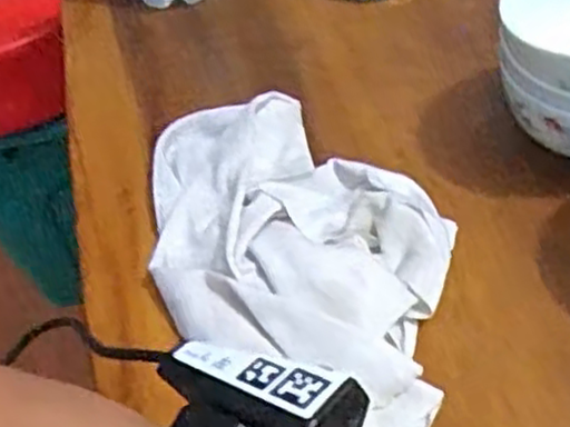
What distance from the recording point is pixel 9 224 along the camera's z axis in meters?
0.897

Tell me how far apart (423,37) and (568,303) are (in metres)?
0.231

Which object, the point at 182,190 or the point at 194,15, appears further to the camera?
the point at 194,15

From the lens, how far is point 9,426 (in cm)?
28.9

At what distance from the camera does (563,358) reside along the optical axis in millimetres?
349

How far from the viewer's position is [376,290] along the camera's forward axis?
0.365 meters

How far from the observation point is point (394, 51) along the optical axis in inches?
21.04

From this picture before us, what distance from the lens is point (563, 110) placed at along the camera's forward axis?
1.247 feet

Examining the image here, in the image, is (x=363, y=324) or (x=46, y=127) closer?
(x=363, y=324)

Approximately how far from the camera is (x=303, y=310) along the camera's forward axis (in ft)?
1.189

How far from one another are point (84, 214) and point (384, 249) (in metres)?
0.175

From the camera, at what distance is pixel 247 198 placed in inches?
16.08

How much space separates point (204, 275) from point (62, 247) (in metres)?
0.568

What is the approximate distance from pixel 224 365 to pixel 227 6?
0.360 m

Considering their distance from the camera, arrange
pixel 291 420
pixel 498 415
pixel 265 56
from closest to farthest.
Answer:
pixel 291 420 < pixel 498 415 < pixel 265 56

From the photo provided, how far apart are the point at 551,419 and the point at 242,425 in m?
0.147

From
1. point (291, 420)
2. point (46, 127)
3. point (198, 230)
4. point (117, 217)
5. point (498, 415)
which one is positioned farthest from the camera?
point (46, 127)

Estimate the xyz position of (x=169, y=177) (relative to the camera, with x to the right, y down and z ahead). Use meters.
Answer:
(-0.061, -0.018, 0.444)

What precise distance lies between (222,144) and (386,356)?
172 millimetres

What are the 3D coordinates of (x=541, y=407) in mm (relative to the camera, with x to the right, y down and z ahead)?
(108, 82, 334)

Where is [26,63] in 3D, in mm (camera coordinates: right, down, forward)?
(-212, -121, 697)

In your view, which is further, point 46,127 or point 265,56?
point 46,127

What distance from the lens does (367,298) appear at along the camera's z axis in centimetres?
36.1
